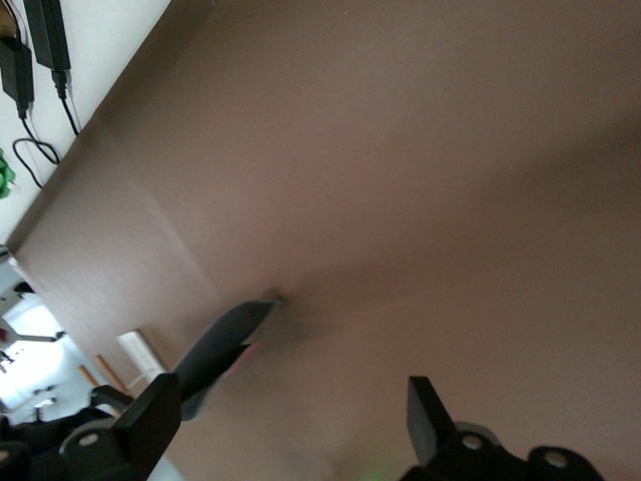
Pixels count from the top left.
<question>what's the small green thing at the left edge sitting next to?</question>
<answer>It's next to the looping black cable.</answer>
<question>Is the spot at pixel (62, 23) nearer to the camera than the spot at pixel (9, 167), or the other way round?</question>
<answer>spot at pixel (62, 23)</answer>
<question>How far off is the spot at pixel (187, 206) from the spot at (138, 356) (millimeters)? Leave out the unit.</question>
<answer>581</answer>
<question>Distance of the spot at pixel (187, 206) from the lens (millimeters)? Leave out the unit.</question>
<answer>689</answer>
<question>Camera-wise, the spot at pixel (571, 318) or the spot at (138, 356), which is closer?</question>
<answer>spot at pixel (571, 318)</answer>
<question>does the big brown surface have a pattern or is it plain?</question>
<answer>It's plain brown with no printed pattern, just soft shadows and a faint sheen.</answer>
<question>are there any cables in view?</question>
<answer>Yes, black ones at the top left.</answer>
